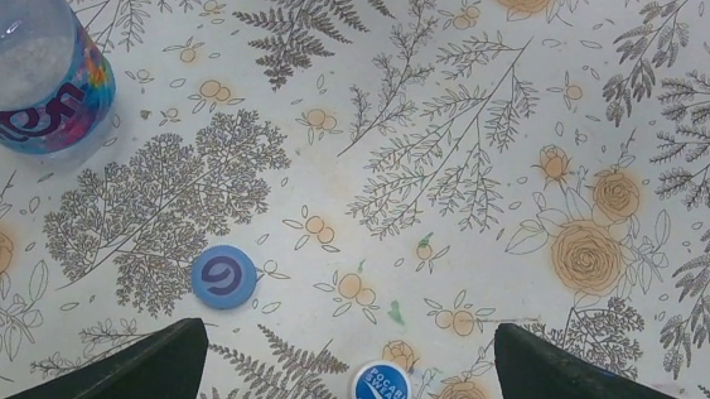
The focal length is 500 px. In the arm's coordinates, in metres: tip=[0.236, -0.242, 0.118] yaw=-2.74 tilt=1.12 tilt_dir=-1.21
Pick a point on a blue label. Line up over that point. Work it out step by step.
Blue label: at (381, 389)
Where the gripper would land: (333, 357)
Gap right in the picture: about 0.022 m
Gap up in the picture: about -0.016 m
Picture right, in the arm's axes = (cos(yaw), sin(yaw)) = (cos(-2.74), sin(-2.74)) = (-0.920, -0.391)
Picture up, in the arm's axes = (-sin(yaw), cos(yaw)) = (0.391, -0.920)
Move = gap right * picture right + gap up * picture up = 0.022 * (-0.920, -0.391) + (-0.016) * (0.391, -0.920) = (-0.026, 0.006) m
Target = tip + move = (0.236, -0.242) + (-0.026, 0.006) = (0.210, -0.236) m
Distance to move = sqrt((-0.026)^2 + 0.006^2) = 0.027 m
Lined up already (within 0.02 m)? 0.027 >= 0.02, so no
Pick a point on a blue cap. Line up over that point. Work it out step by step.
Blue cap: at (225, 274)
Where the gripper would land: (333, 357)
Gap right in the picture: about -0.054 m
Gap up in the picture: about 0.038 m
Picture right, in the arm's axes = (cos(yaw), sin(yaw)) = (cos(-2.74), sin(-2.74)) = (-0.920, -0.391)
Picture up, in the arm's axes = (-sin(yaw), cos(yaw)) = (0.391, -0.920)
Move = gap right * picture right + gap up * picture up = -0.054 * (-0.920, -0.391) + 0.038 * (0.391, -0.920) = (0.065, -0.014) m
Target = tip + move = (0.236, -0.242) + (0.065, -0.014) = (0.301, -0.256) m
Distance to move = sqrt(0.065^2 + (-0.014)^2) = 0.066 m
Lined up already (within 0.02 m)? 0.066 >= 0.02, so no
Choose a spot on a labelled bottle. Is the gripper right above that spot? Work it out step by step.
Labelled bottle: at (37, 80)
Where the gripper would land: (333, 357)
Gap right in the picture: about -0.120 m
Gap up in the picture: about 0.099 m
Picture right, in the arm's axes = (cos(yaw), sin(yaw)) = (cos(-2.74), sin(-2.74)) = (-0.920, -0.391)
Picture up, in the arm's axes = (-sin(yaw), cos(yaw)) = (0.391, -0.920)
Move = gap right * picture right + gap up * picture up = -0.120 * (-0.920, -0.391) + 0.099 * (0.391, -0.920) = (0.149, -0.044) m
Target = tip + move = (0.236, -0.242) + (0.149, -0.044) = (0.385, -0.286) m
Distance to move = sqrt(0.149^2 + (-0.044)^2) = 0.155 m
Lined up (within 0.02 m)? 0.155 >= 0.02, so no
